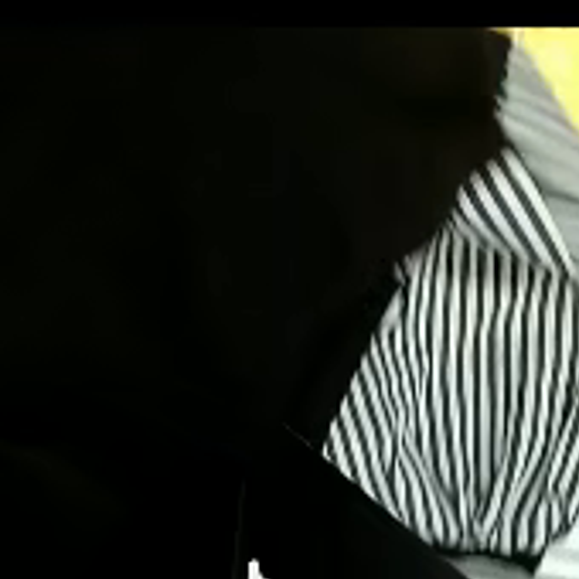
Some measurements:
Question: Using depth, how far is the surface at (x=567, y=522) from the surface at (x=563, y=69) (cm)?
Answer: I'd say 24.5 cm.

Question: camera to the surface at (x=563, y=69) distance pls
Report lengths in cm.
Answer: I'd estimate 40.0 cm.

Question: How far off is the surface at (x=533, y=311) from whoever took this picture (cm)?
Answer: Its depth is about 42.2 cm.

